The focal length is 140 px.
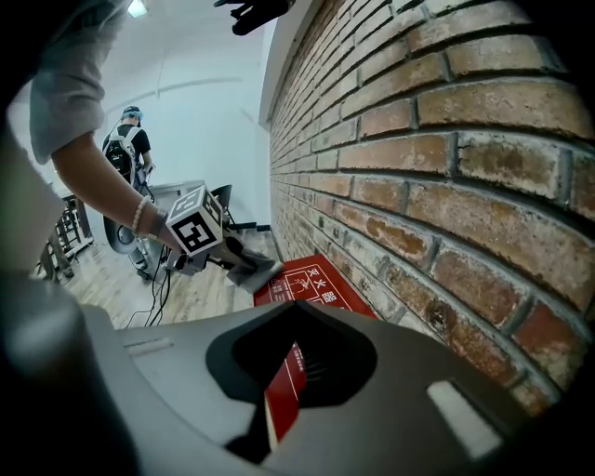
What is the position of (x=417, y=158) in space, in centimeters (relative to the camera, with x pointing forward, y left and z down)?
(13.5, -15.3, -9.7)

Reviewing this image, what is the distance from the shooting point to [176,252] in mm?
217

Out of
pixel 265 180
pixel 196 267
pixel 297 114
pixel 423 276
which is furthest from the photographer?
pixel 265 180

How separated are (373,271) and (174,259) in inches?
15.05

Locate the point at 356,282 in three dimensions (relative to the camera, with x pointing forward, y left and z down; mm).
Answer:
(285, -126, 106)

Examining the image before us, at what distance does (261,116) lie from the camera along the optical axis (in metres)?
1.261

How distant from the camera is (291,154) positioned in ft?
2.276

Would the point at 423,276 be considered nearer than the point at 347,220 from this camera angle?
Yes

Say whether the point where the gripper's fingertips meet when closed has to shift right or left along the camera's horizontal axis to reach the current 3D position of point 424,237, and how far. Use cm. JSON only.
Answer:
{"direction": "right", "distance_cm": 16.7}

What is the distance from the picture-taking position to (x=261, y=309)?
0.088 meters

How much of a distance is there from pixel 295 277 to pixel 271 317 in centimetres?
23.4

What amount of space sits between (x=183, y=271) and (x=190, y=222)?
0.130m

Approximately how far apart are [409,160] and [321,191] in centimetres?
28.3

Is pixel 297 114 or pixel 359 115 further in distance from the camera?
pixel 297 114

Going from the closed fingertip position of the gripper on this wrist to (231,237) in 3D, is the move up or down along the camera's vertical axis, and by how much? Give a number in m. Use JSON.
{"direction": "up", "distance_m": 0.045}

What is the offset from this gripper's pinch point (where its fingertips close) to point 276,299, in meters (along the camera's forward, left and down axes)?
(0.145, 0.035, 0.073)

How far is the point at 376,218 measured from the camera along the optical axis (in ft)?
0.731

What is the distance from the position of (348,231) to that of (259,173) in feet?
5.647

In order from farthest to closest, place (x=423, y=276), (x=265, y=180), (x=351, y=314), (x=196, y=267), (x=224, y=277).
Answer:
(x=265, y=180) → (x=224, y=277) → (x=196, y=267) → (x=423, y=276) → (x=351, y=314)

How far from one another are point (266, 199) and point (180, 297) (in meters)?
1.463

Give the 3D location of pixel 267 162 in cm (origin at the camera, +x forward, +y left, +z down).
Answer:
(166.4, 40.3, -91.9)

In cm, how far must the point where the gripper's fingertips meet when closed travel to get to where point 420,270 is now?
17.4

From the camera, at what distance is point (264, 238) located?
1797mm

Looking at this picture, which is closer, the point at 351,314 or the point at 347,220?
the point at 351,314

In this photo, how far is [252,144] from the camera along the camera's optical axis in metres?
1.571

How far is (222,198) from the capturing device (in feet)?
4.847

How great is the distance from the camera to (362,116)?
20.8cm
